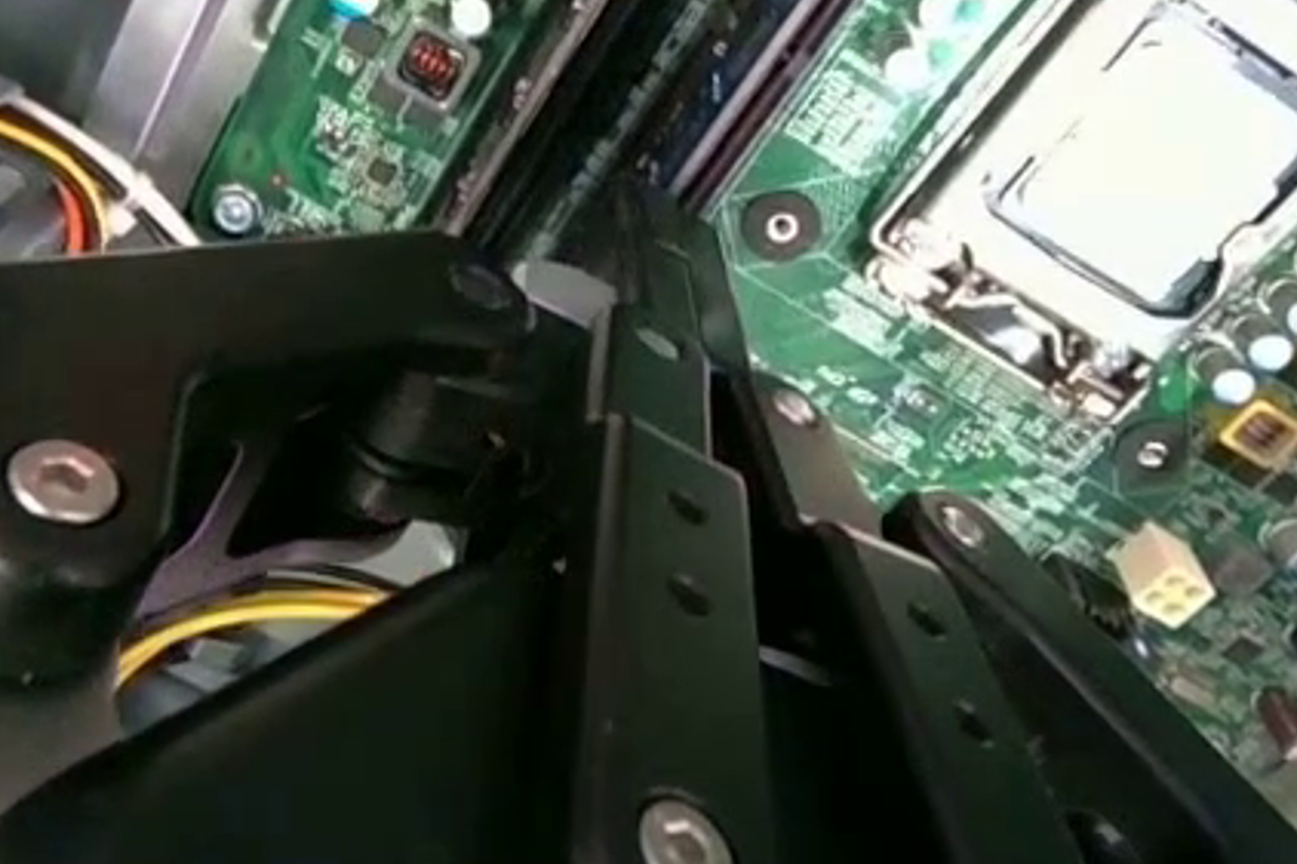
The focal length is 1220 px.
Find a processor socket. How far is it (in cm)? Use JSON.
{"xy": [1172, 103], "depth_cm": 16.9}
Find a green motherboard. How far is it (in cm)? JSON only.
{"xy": [1138, 216], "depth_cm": 17.7}
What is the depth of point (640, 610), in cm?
8.1
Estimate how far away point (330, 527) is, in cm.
11.1
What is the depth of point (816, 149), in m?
0.182
